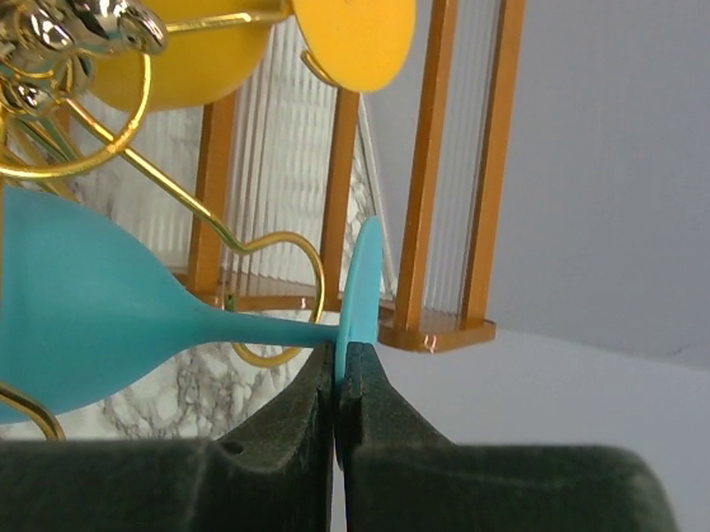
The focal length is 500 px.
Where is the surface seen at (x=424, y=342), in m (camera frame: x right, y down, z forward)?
(0.038, 0.041, 0.271)

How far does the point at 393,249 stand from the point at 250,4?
0.576m

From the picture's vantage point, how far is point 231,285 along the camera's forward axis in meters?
0.354

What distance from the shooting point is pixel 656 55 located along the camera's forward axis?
477mm

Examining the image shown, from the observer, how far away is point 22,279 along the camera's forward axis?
0.130 m

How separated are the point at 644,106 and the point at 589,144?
65mm

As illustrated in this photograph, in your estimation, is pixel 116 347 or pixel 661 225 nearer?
pixel 116 347

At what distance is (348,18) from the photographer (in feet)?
0.624

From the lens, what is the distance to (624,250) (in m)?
0.579

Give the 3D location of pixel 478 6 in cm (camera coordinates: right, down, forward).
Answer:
(8.0, -16.8, 32.3)

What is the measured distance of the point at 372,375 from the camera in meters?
0.103

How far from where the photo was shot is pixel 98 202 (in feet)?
1.379

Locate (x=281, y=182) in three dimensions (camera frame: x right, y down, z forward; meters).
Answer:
(-0.085, -0.097, 0.584)

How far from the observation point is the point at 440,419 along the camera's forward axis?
0.599 m

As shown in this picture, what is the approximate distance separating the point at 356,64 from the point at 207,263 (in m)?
0.179

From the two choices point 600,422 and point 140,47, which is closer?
point 140,47

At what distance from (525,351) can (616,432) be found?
16.7cm

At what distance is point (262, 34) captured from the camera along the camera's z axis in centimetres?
23.7

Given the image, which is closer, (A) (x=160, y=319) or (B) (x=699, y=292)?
(A) (x=160, y=319)

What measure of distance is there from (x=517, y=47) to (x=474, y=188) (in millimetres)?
101

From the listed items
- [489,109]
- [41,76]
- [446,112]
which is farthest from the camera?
[489,109]

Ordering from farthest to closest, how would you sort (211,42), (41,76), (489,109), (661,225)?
(661,225)
(489,109)
(211,42)
(41,76)

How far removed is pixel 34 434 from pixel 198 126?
12.00 inches
